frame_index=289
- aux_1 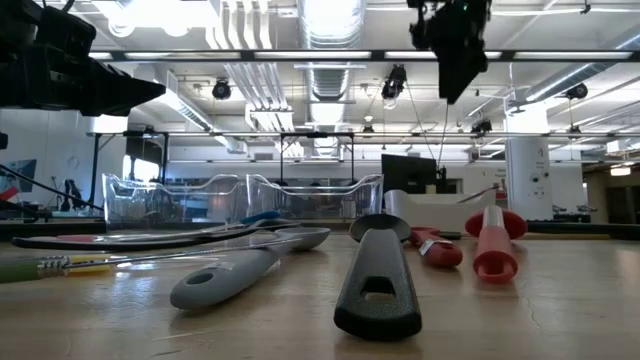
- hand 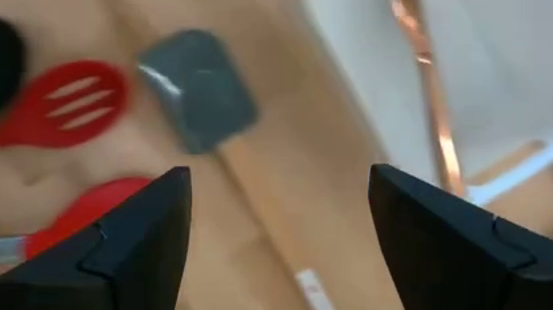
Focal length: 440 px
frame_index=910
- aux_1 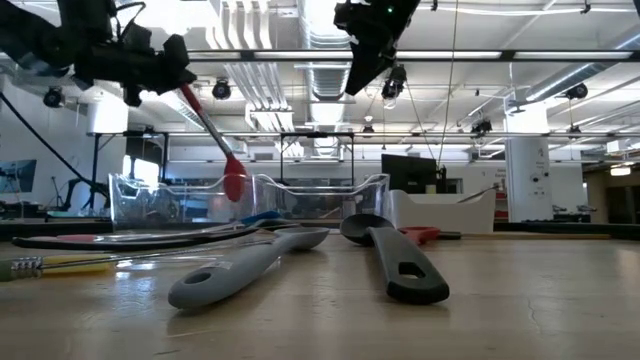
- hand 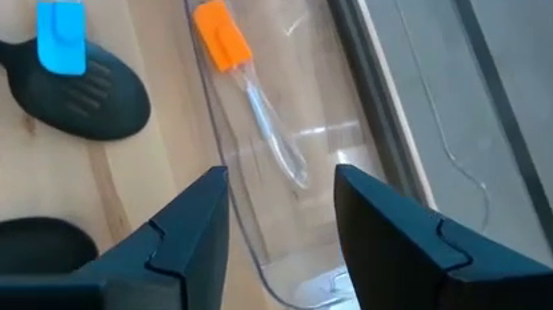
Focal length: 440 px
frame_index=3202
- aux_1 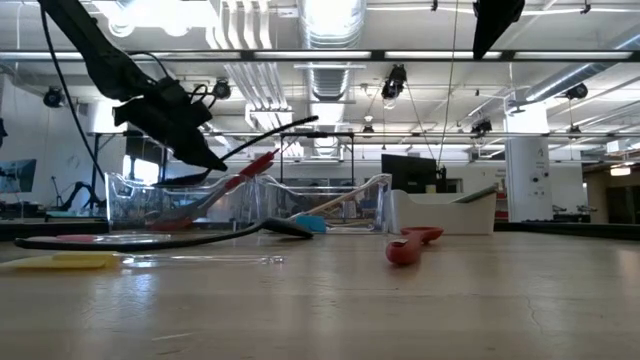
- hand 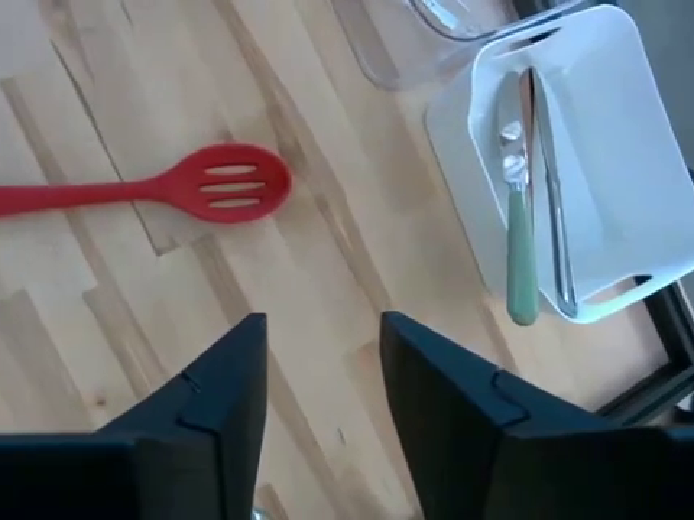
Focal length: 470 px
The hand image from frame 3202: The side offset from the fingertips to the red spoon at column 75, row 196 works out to 153 mm left.
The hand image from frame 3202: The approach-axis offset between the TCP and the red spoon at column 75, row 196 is 210 mm.
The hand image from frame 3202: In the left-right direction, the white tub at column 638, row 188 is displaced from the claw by 261 mm right.
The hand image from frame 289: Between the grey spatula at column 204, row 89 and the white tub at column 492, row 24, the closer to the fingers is the grey spatula.
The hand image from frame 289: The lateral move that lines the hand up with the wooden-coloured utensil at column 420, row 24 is 108 mm right.
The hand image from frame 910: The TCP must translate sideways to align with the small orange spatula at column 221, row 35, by 34 mm left.
